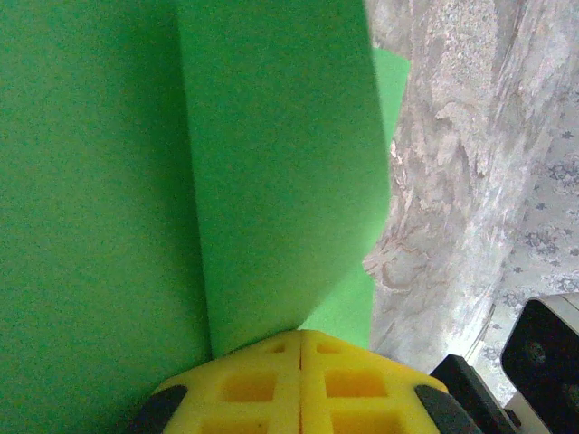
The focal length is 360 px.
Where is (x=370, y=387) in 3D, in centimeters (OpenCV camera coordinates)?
(1.5, 3.3, 6.9)

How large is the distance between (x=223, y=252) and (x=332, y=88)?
4.1cm

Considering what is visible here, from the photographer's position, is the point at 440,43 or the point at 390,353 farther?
the point at 390,353

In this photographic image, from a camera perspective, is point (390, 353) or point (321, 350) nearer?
point (321, 350)

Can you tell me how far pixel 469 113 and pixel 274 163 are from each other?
0.442 ft

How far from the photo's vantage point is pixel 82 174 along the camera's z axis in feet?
0.15

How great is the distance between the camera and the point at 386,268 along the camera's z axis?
0.14 metres

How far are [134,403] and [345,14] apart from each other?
0.09 meters

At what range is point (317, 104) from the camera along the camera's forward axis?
0.07m

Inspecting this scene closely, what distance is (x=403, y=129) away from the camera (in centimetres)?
11.5

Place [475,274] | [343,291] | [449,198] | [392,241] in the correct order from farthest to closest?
[475,274] > [449,198] > [392,241] > [343,291]

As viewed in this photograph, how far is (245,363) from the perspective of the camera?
72 millimetres

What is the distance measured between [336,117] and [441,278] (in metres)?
0.18

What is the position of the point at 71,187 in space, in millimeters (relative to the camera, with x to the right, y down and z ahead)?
(-28, -4, 45)

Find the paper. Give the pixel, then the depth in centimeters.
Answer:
(272, 181), 7.0 centimeters

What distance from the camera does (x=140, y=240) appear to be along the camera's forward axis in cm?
5.5

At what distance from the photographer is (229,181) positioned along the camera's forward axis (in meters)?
0.06

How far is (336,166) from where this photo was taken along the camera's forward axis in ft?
0.27
